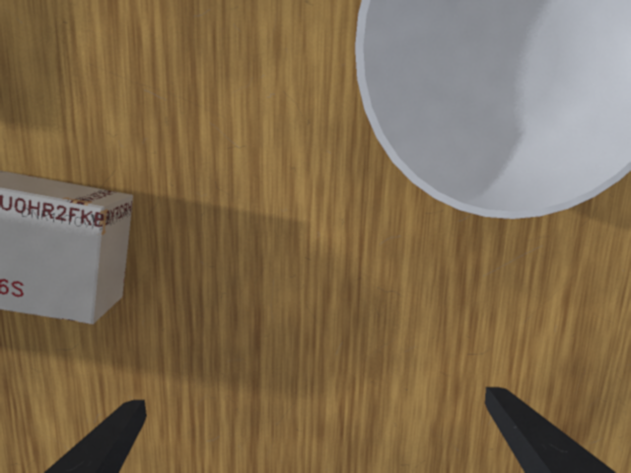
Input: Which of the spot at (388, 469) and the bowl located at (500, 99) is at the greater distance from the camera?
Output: spot at (388, 469)
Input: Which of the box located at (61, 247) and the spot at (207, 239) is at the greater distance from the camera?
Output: spot at (207, 239)
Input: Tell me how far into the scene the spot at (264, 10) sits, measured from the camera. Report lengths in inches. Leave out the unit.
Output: 7.7
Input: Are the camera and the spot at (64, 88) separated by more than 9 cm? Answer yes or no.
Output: Yes
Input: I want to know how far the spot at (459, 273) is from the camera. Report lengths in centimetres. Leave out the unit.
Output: 22.6
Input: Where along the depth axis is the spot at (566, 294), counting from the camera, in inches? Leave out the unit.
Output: 9.1
